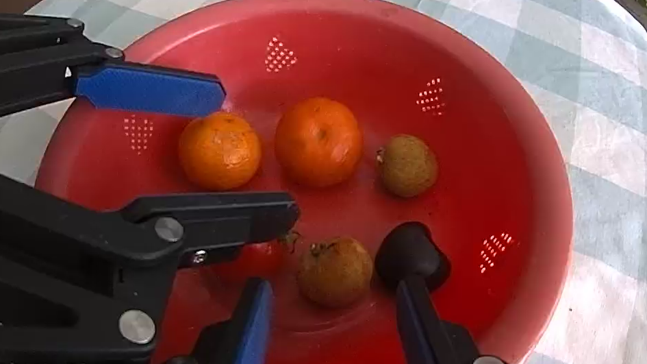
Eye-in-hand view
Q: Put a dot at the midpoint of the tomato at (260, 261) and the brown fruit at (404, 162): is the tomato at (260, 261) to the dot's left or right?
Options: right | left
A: left
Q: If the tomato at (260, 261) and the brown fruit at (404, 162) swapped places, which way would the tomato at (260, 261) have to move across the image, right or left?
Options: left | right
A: right
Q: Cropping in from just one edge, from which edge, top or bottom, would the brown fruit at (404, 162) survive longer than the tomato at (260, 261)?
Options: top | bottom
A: bottom
